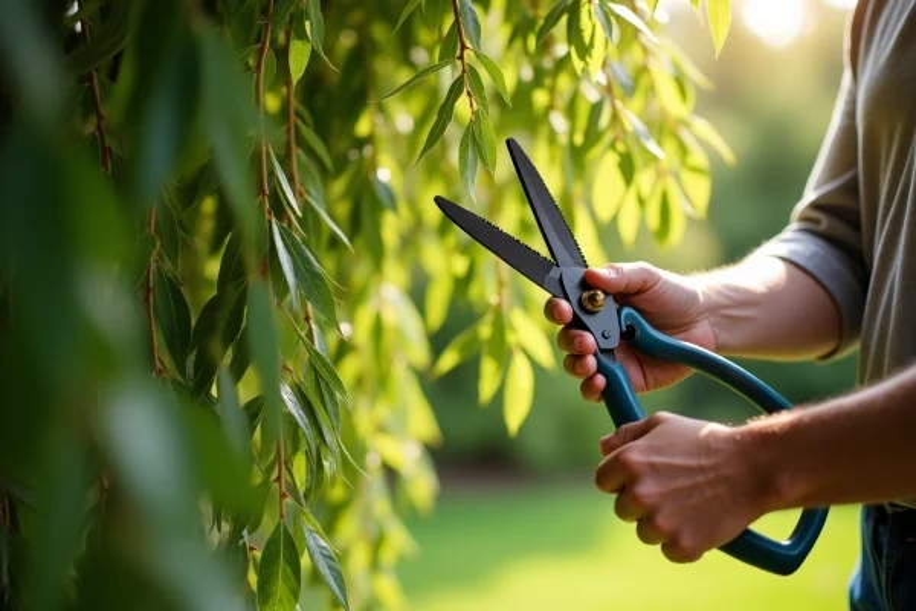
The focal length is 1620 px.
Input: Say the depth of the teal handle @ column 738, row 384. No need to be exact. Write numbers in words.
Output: ninety-eight centimetres
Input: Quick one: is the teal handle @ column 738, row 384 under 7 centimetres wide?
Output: no
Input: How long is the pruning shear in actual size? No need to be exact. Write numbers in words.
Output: thirty-one centimetres
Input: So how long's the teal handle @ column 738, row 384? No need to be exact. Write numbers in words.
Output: nineteen centimetres
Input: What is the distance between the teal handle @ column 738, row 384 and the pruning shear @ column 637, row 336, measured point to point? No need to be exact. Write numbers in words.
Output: seven centimetres
